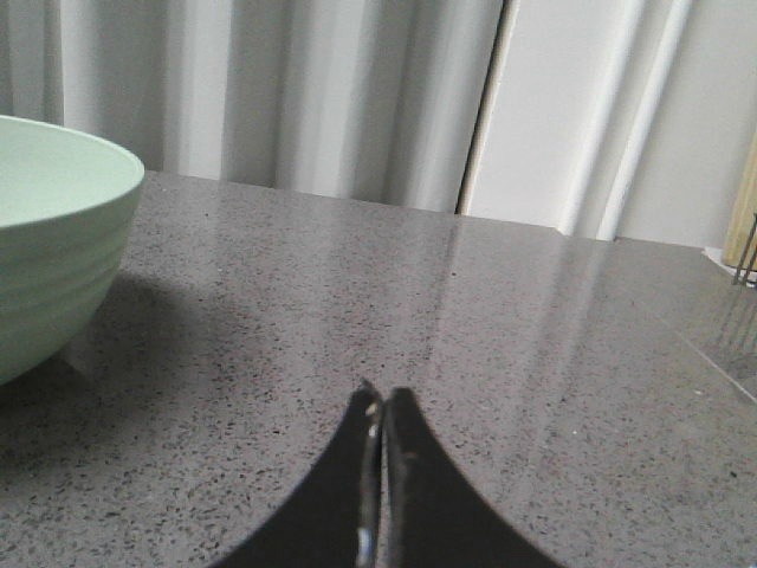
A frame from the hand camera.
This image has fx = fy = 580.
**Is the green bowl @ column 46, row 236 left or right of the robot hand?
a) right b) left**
b

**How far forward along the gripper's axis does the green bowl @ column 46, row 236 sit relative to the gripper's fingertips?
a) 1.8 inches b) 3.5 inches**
b

